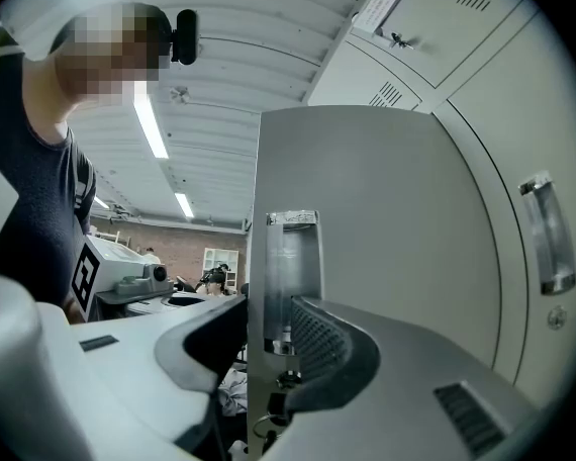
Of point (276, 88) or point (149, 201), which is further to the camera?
point (149, 201)

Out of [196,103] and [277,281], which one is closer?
[277,281]

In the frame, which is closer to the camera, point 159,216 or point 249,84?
point 249,84

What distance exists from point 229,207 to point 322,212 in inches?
156.06

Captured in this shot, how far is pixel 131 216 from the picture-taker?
3265 mm

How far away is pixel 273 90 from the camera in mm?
1207

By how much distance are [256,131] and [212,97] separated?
67.8cm

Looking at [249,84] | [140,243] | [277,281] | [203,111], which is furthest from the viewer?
[140,243]

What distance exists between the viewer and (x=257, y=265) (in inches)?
4.40

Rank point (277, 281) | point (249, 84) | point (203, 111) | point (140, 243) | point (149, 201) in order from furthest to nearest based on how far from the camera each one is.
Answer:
point (140, 243), point (149, 201), point (203, 111), point (249, 84), point (277, 281)

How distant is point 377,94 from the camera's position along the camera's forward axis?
8.87 inches

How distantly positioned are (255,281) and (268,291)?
1.2 cm

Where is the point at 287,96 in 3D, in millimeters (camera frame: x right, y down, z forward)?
(29, -1410, 1287)

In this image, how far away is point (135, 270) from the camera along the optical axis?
0.11 m

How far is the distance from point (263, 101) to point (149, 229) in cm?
488.3

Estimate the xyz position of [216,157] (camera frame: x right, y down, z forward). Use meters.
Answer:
(-1.088, -1.136, 2.047)

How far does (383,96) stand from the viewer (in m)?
0.21

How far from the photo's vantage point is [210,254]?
160.97 inches

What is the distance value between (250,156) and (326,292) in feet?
7.89

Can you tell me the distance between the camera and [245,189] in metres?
2.98

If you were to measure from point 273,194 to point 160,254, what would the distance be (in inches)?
204.34

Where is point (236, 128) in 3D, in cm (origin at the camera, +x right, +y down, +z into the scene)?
(-62.1, -128.2, 162.0)

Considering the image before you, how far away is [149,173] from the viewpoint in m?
2.01
